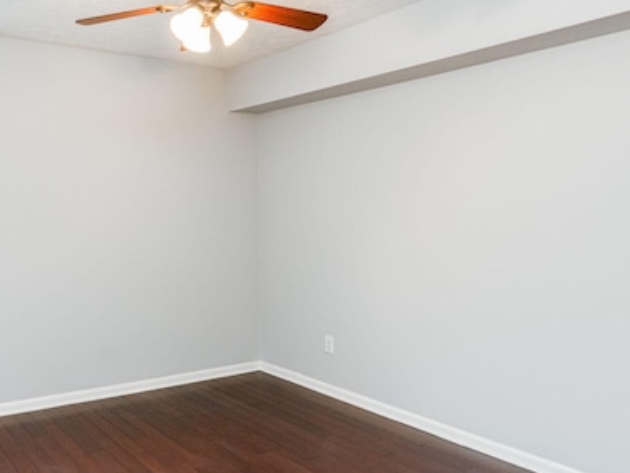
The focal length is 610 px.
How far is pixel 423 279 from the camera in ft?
13.0

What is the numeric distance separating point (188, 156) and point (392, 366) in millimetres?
2222

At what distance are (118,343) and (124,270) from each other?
0.54 meters

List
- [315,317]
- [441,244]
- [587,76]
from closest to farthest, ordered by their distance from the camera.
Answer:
[587,76]
[441,244]
[315,317]

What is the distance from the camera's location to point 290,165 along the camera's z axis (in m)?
4.90

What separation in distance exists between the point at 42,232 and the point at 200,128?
1508mm

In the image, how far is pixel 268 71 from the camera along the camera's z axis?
15.0 ft

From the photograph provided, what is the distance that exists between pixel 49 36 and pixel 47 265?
1.55m

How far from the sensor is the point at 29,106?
3.93 metres

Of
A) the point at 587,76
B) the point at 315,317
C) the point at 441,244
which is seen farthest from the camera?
the point at 315,317

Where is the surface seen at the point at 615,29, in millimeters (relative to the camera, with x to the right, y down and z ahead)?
(1383, -966, 2968)

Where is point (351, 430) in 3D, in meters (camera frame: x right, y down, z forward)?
(0.21, 1.21, 3.89)

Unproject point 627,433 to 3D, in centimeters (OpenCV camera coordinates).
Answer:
(144, 91, 305)

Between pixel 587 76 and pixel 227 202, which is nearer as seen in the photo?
pixel 587 76

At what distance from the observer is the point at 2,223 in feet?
12.6

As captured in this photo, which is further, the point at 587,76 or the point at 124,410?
the point at 124,410

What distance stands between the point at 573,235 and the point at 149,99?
3052 mm

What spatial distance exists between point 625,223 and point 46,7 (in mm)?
3243

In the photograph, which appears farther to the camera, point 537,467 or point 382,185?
point 382,185

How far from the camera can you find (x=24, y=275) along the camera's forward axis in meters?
3.95

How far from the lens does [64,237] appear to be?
4.12 m

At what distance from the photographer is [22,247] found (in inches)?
155

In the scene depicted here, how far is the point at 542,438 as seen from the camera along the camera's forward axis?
3.37m
